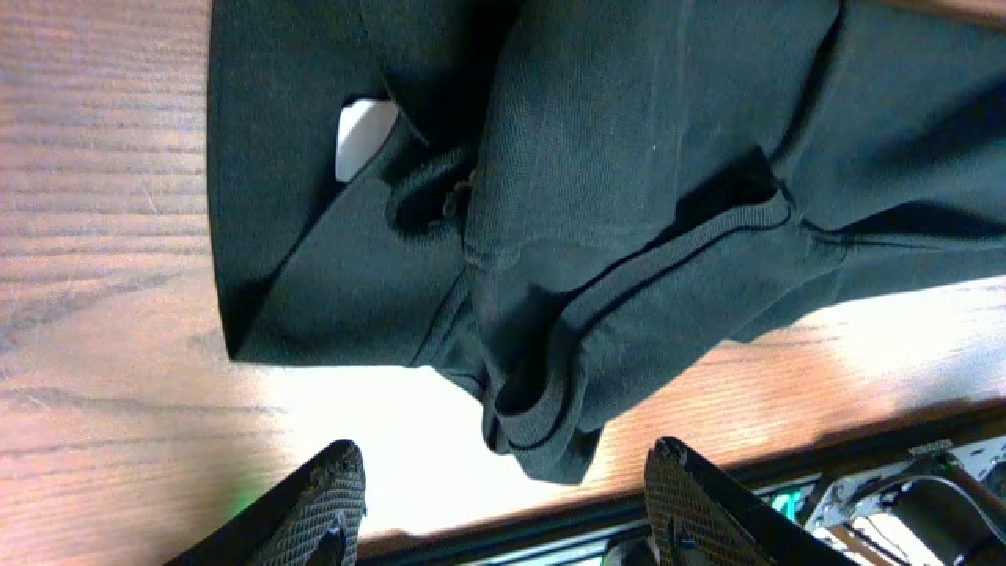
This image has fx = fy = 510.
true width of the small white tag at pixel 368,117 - 15 millimetres
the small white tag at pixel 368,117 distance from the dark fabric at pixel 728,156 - 152 millimetres
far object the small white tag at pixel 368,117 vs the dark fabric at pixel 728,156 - The dark fabric
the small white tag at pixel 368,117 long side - 22 millimetres
